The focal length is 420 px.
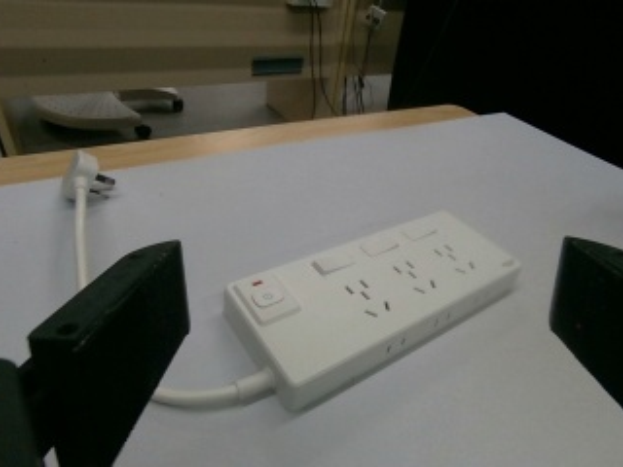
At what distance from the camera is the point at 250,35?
149.0 cm

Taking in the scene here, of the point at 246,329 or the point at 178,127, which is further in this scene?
the point at 178,127

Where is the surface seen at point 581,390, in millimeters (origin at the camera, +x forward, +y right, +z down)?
(264, 173, 100)

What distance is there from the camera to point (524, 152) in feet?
1.88

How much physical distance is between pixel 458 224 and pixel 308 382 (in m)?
0.21

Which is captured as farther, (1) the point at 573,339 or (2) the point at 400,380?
(2) the point at 400,380

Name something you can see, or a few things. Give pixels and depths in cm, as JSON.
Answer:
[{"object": "strip", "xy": [378, 292], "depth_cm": 28.2}]

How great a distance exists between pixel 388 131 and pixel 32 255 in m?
0.44

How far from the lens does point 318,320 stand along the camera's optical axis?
25.6cm

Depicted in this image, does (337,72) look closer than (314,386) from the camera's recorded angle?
No

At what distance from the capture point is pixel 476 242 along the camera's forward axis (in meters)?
0.34

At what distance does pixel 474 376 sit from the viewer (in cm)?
26.5

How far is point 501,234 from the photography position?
0.40 metres

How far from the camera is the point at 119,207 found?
1.206 feet

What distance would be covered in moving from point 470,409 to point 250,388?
0.423 ft

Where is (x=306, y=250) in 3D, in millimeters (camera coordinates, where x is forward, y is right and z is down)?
(350, -4, 14)

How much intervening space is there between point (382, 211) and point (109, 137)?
1.69m

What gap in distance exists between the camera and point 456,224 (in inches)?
14.19
